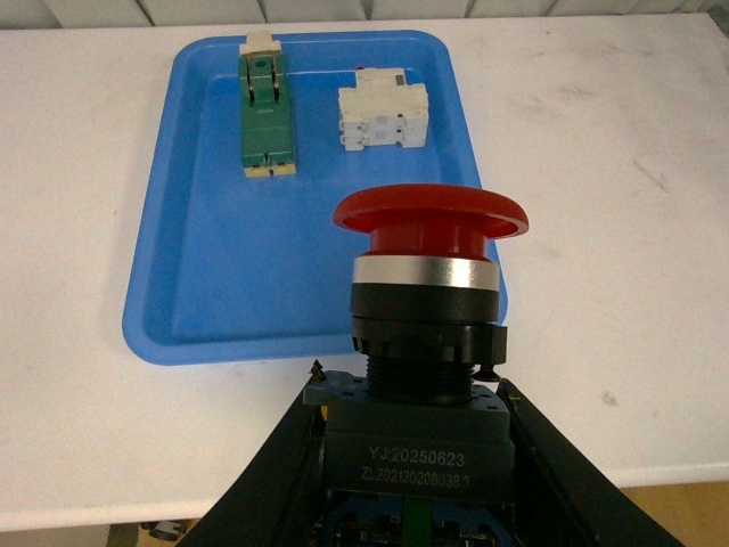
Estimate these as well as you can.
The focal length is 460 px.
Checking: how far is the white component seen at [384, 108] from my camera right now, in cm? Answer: I'd say 38.2 cm.
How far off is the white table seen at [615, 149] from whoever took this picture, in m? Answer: Roughly 0.418 m from the viewpoint.
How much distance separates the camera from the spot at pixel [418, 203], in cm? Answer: It's roughly 7.6 cm from the lens.
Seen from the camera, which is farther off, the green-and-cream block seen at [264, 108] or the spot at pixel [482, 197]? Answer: The green-and-cream block seen at [264, 108] lies farther out.
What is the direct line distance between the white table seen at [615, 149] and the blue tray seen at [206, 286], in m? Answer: Estimated: 0.382 m.
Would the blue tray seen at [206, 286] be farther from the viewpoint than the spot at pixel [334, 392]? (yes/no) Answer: yes
